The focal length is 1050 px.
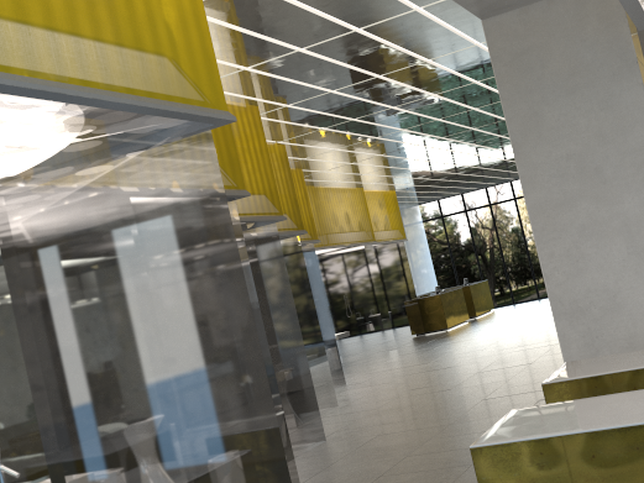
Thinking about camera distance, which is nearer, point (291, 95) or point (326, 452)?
point (326, 452)

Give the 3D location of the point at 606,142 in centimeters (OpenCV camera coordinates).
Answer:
(334, -117, 1324)

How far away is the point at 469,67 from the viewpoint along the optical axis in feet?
64.9

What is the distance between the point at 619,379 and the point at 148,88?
5.64 metres

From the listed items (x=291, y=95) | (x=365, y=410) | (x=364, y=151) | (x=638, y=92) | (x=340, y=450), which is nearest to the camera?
(x=638, y=92)

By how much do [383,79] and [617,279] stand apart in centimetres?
701

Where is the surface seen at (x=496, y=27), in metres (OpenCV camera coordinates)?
(2.12, -2.65, 13.64)

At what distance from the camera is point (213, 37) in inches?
524

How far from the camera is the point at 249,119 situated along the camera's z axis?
17993 mm

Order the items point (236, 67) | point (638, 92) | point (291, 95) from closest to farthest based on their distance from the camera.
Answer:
point (638, 92) → point (236, 67) → point (291, 95)

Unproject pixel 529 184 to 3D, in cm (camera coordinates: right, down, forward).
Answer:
(252, -70, 1356)

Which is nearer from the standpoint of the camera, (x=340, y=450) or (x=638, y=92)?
(x=638, y=92)

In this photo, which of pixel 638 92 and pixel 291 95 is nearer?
pixel 638 92

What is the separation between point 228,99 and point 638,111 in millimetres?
6734

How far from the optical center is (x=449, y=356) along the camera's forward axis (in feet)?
99.8

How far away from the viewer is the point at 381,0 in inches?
536

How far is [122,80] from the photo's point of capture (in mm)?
6578

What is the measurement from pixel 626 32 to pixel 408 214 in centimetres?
3935

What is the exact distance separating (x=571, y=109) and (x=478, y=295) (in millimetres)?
36201

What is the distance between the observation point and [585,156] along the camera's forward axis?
43.7ft

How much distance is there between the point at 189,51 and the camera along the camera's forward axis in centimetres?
759

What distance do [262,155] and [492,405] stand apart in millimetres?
5756

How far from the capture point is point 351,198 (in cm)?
3696
